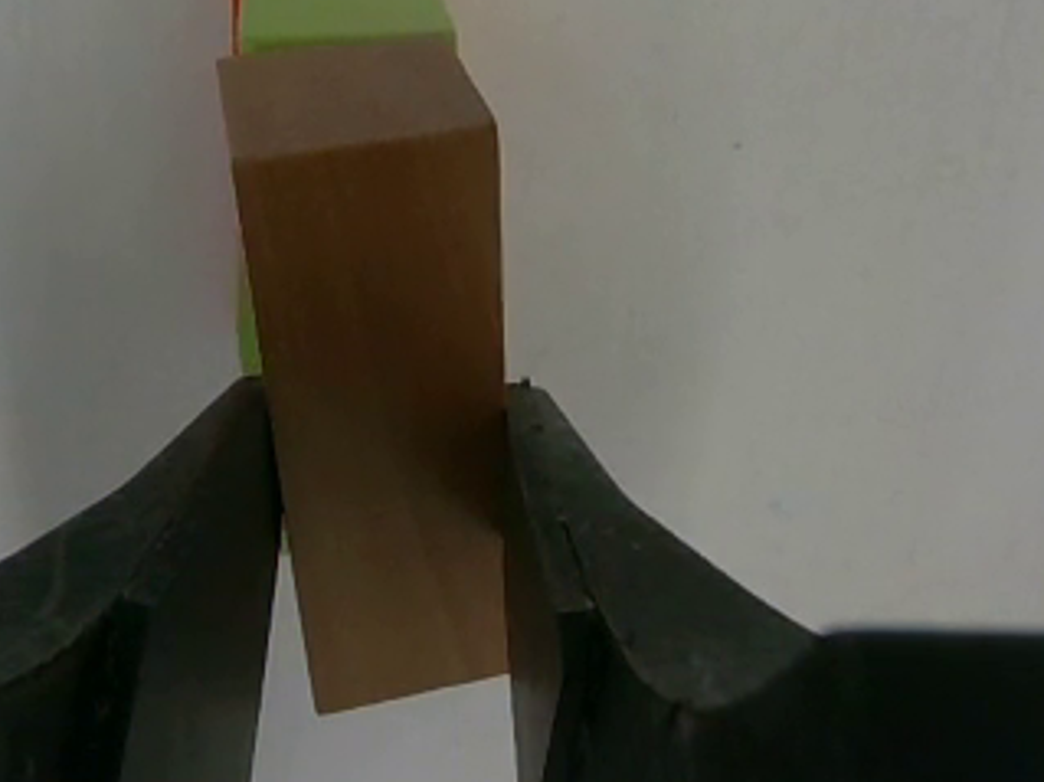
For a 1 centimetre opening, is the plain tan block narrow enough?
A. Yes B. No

B

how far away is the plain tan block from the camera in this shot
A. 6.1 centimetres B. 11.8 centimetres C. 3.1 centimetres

B

